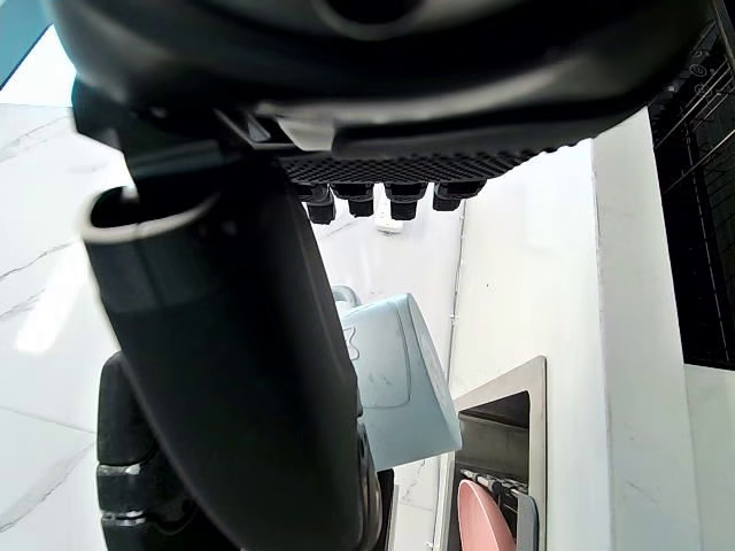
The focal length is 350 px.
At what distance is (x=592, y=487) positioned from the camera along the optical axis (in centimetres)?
19.1

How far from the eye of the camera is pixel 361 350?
16.4cm

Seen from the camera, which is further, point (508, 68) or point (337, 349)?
point (337, 349)

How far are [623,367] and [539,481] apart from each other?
4.46 inches

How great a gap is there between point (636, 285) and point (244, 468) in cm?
23.1

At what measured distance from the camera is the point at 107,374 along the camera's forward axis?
0.413 ft

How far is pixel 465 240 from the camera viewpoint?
2.764 ft

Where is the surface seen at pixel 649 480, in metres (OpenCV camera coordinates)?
(0.133, 0.096, 0.165)

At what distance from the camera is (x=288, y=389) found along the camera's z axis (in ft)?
0.181

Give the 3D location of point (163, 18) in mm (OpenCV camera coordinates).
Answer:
(-23, -29, 39)

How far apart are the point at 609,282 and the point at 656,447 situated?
90mm

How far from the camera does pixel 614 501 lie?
0.170m

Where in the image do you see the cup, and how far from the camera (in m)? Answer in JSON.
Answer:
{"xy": [396, 379], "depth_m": 0.162}

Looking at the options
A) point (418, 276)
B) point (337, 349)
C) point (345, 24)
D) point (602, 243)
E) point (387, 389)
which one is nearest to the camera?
point (345, 24)

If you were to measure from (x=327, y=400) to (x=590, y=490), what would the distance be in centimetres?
20.7

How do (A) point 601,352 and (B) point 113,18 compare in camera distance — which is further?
(A) point 601,352

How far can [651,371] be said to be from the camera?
184mm

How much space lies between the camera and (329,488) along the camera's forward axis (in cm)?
6.3
